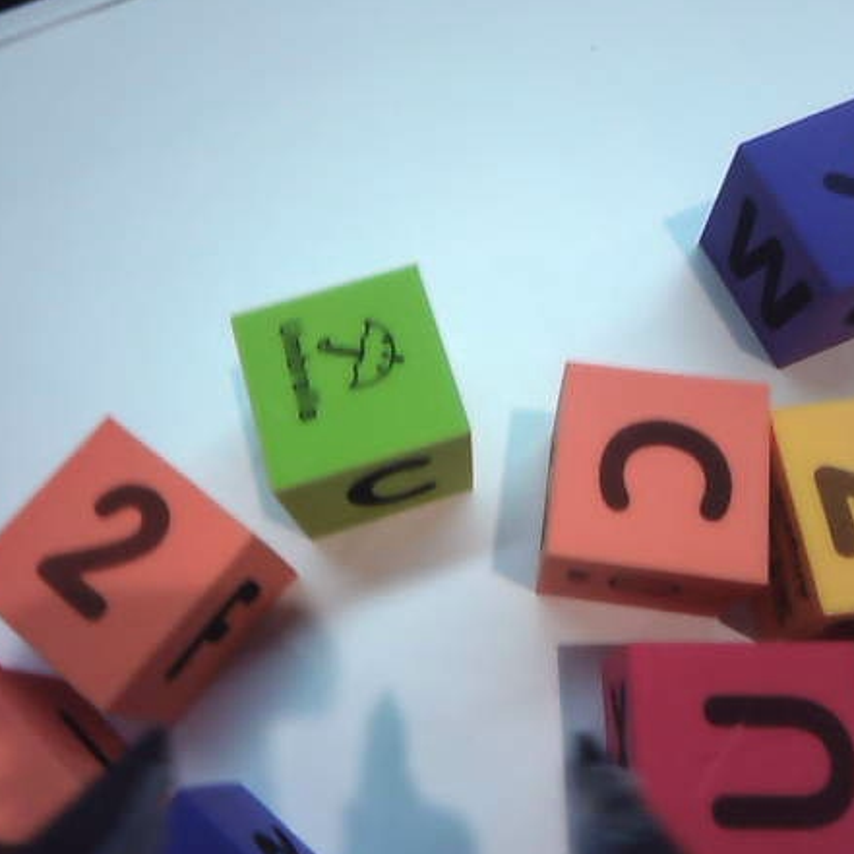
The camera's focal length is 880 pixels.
Q1. Width of the orange block at pixel column 119, row 574 greater than 1 inch? Answer yes or no.
A1. yes

Q2. How wide do my fingers need to spread to hold the green block at pixel column 361, row 415?
A2. Width-wise, the green block at pixel column 361, row 415 comes in at 2 inches.

Q3. distance the orange block at pixel column 119, row 574 and the green block at pixel column 361, row 415
A3. The distance separating the orange block at pixel column 119, row 574 and the green block at pixel column 361, row 415 is roughly 3 inches.

